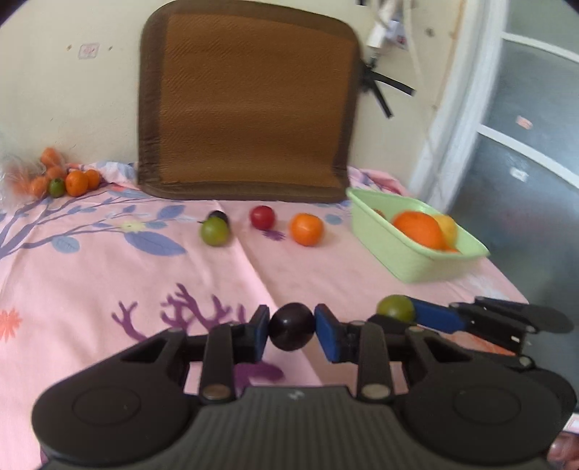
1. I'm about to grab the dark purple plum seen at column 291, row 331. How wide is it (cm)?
2.7 centimetres
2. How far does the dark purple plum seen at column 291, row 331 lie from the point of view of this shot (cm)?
13.5 centimetres
